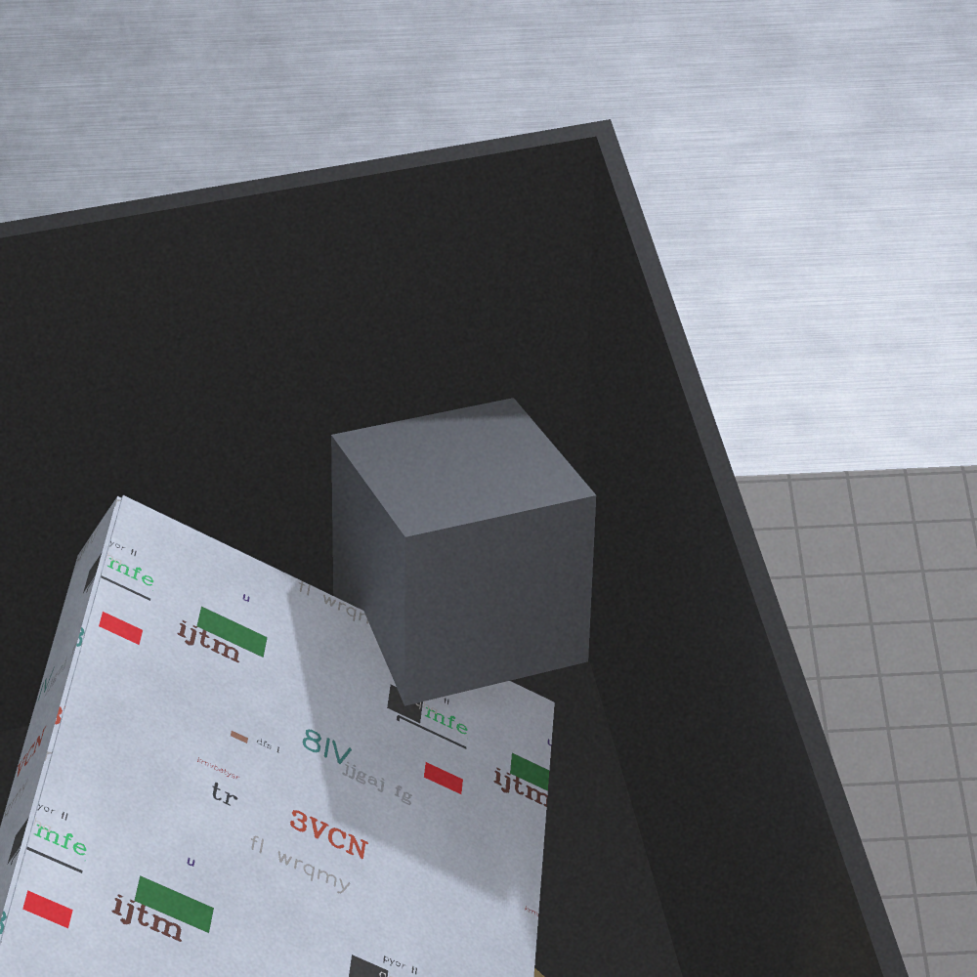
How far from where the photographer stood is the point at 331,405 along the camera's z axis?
73.5cm

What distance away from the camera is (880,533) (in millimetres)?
874

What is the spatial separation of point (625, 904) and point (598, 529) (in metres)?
0.110

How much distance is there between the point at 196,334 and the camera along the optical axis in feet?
2.294

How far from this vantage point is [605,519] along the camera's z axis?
2.506ft

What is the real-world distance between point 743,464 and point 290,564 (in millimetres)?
908

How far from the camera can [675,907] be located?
0.767 meters

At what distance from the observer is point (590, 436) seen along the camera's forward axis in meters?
0.762

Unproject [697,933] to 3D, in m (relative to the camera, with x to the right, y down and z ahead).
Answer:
(0.057, 0.121, 0.741)

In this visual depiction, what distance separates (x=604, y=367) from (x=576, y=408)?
1.62 inches

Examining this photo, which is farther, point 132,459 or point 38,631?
point 38,631

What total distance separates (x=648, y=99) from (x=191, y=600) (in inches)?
50.13

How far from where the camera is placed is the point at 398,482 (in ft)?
2.083

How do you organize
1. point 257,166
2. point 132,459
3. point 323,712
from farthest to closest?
point 257,166 → point 132,459 → point 323,712

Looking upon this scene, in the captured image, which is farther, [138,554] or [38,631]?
[38,631]

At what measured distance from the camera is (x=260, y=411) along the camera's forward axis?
2.396ft

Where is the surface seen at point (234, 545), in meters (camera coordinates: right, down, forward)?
(-0.072, 0.016, 0.776)
